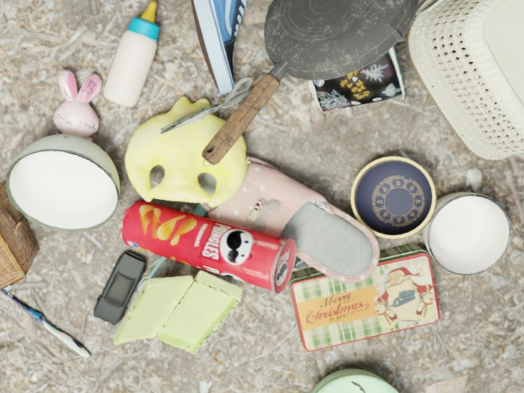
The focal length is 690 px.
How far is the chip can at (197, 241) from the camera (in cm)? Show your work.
Edges: (122, 223), (293, 268)
Actual size across the view ≈ 23.7 cm
Size in the image = √((293 - 122)² + (268 - 223)²) = 177 px
Depth = focal length × actual size / size in the image = 690 × 23.7 / 177 = 92.4 cm
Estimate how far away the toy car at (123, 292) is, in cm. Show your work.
Edges: (136, 252), (103, 320)
Actual size across the view ≈ 11.1 cm
Size in the image = √((136 - 103)² + (320 - 252)²) = 76 px
Depth = focal length × actual size / size in the image = 690 × 11.1 / 76 = 100.8 cm
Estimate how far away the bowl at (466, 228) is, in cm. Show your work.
Edges: (423, 232), (511, 232)
Actual size across the view ≈ 12.4 cm
Size in the image = 511 - 423 = 88 px
Depth = focal length × actual size / size in the image = 690 × 12.4 / 88 = 97.2 cm
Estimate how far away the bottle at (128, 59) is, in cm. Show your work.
Edges: (154, 0), (116, 104)
Actual size across the view ≈ 15.1 cm
Size in the image = √((154 - 116)² + (104 - 0)²) = 111 px
Depth = focal length × actual size / size in the image = 690 × 15.1 / 111 = 93.9 cm
